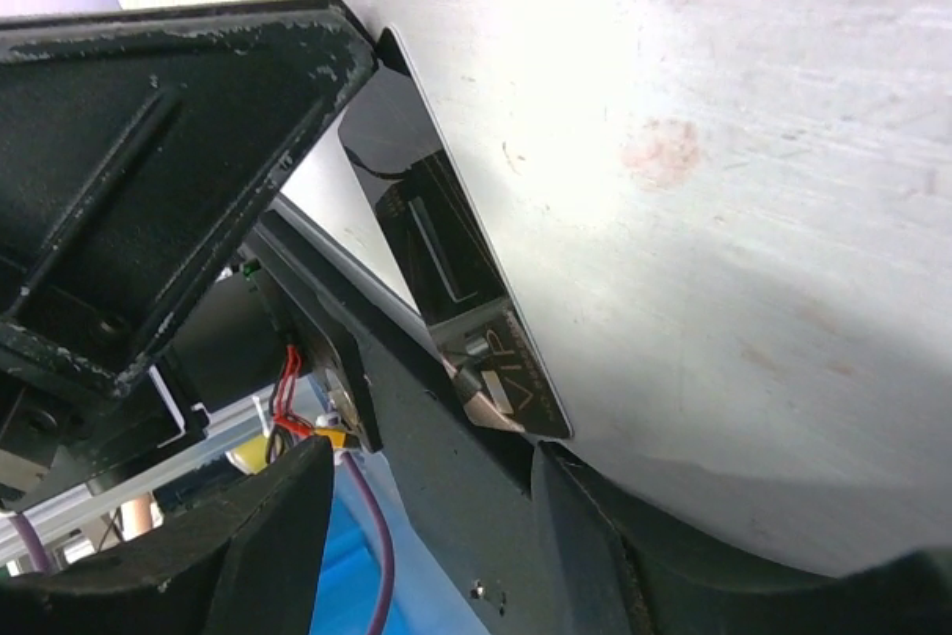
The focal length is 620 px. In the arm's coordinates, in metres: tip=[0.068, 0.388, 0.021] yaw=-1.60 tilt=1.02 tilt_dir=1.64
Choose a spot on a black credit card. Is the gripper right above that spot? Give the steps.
Black credit card: pixel (395, 148)
Spot straight below the gripper: (495, 415)
Gap right in the picture ≈ -0.045 m
Gap up in the picture ≈ 0.050 m
Picture right, in the arm's axes = (cos(yaw), sin(yaw)) = (cos(-1.60), sin(-1.60)) = (-0.029, -1.000)
Picture up, in the arm's axes = (-sin(yaw), cos(yaw)) = (1.000, -0.029)
Move = gap right * picture right + gap up * picture up = -0.045 * (-0.029, -1.000) + 0.050 * (1.000, -0.029) = (0.051, 0.044) m
Target = tip + move = (0.068, 0.388) + (0.051, 0.044) = (0.119, 0.432) m
Length of the move = sqrt(0.051^2 + 0.044^2) = 0.067 m
Lined up (within 0.02 m)? 0.067 >= 0.02, so no
